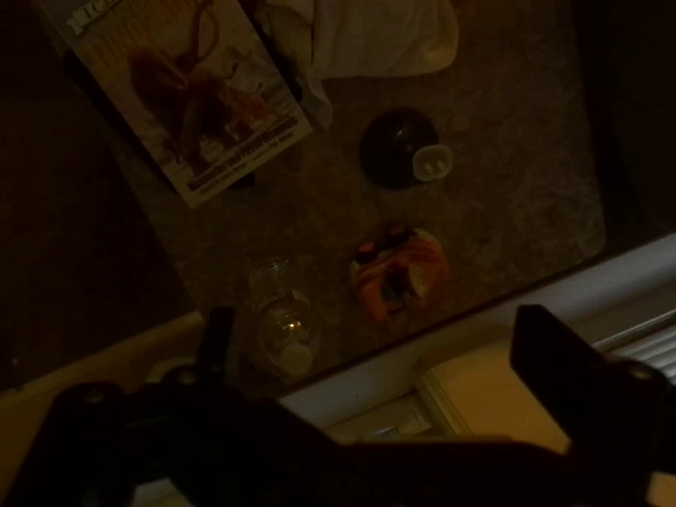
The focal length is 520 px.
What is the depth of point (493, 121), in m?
0.61
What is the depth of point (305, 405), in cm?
77.4
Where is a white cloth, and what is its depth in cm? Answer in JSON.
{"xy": [341, 37], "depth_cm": 50.9}
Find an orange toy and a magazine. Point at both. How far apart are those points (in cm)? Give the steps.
Orange toy: pixel (398, 272), depth ≈ 60.0 cm
Magazine: pixel (172, 53), depth ≈ 48.4 cm
Difference in the image plane ≈ 31.6 cm
Depth difference = 60.0 − 48.4 = 11.6 cm
Straight-line distance = √(difference in the image plane² + depth difference²) = √(31.6² + 11.6²) = 33.7 cm
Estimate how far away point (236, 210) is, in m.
0.60
